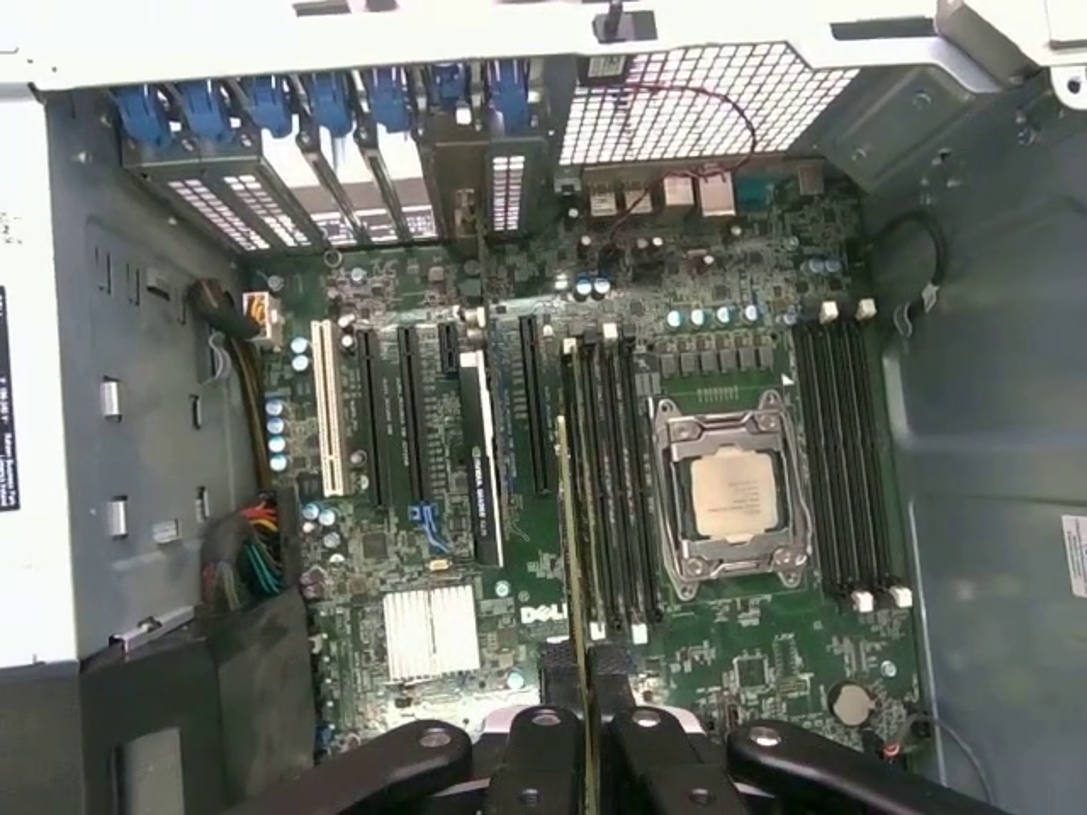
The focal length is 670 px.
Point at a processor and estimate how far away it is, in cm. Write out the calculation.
Pixel: (734, 493)
Edges: (731, 446), (737, 541)
Apparent size = √((737 - 731)² + (541 - 446)²) = 95 px
True size ≈ 4.9 cm
Distance from the camera = focal length × true size / apparent size = 670 × 4.9 / 95 = 34.6 cm
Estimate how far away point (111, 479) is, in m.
0.213
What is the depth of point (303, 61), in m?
0.195
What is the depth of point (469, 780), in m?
0.105
